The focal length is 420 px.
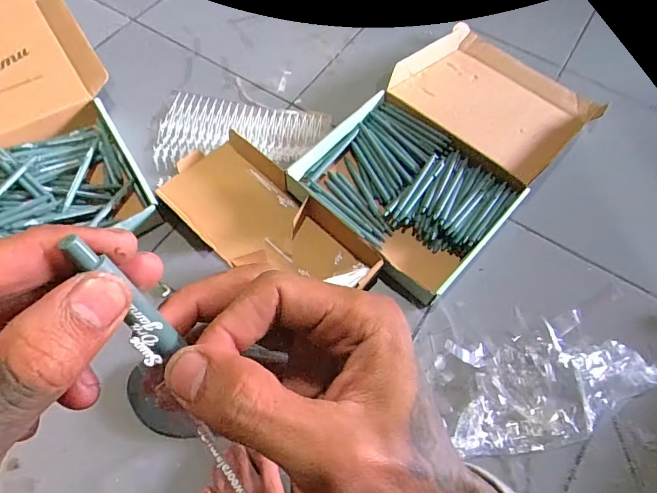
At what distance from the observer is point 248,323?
0.155 metres

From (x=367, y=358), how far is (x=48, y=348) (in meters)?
0.097

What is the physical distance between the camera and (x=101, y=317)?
0.400 ft

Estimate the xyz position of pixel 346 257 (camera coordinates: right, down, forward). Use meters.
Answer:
(0.028, 0.017, 0.635)

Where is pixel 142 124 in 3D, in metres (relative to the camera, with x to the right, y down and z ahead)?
(-0.326, -0.213, 0.732)

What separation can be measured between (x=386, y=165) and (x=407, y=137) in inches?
2.55

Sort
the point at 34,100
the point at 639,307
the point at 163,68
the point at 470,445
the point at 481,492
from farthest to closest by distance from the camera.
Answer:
1. the point at 163,68
2. the point at 34,100
3. the point at 639,307
4. the point at 470,445
5. the point at 481,492

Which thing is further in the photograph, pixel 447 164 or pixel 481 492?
pixel 447 164

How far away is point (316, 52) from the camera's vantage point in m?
0.818

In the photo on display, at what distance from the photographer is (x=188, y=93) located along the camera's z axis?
761 mm

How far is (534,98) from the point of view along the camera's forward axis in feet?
2.465

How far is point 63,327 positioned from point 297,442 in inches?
2.87

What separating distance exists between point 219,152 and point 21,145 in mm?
316

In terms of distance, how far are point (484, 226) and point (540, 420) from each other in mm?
274

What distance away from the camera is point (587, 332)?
57.6 cm

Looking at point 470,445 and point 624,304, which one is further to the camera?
point 624,304

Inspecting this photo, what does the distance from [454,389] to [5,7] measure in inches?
37.51

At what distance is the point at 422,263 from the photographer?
2.110ft

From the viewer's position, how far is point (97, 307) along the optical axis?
12.1 centimetres

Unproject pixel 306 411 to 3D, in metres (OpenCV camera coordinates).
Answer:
(-0.007, 0.052, 0.131)

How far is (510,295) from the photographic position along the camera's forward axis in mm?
623

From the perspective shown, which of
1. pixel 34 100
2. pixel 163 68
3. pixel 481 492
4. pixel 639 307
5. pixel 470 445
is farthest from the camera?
pixel 163 68
